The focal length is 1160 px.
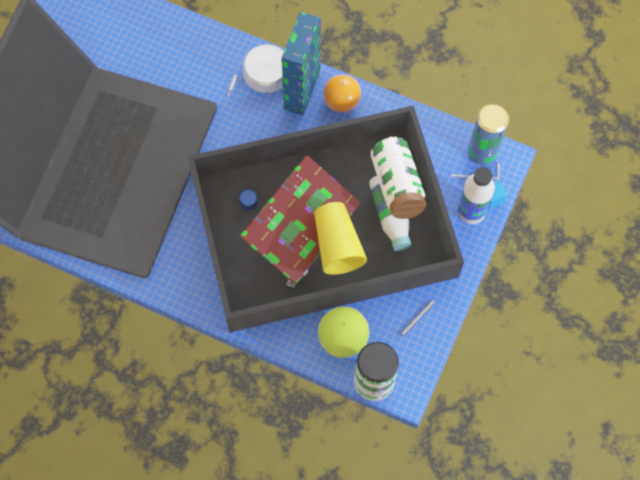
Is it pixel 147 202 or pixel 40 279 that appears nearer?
pixel 147 202

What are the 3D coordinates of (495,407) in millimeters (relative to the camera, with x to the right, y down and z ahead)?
(407, 389, 2681)

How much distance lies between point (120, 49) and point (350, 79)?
1.426ft

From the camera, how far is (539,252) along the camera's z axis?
282.6 centimetres

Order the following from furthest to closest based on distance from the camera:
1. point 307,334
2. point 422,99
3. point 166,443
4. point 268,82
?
point 422,99 → point 166,443 → point 268,82 → point 307,334

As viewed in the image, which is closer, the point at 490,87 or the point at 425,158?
the point at 425,158

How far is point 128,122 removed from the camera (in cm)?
205.6

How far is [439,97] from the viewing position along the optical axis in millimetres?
2985

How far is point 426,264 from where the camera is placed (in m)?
1.970

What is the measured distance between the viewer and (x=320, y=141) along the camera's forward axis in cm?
201.9

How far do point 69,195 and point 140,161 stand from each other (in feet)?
0.446

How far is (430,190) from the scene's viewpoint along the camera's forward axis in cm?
198.3

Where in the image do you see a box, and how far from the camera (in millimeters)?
[301, 63], 1908 millimeters

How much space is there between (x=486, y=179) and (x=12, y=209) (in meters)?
0.794

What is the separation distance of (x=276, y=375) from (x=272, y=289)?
0.791 meters

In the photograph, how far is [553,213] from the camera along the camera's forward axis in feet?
9.400

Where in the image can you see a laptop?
[89,149]

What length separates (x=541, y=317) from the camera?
108.81 inches

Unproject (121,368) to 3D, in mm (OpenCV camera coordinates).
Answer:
(-465, 301, 2709)
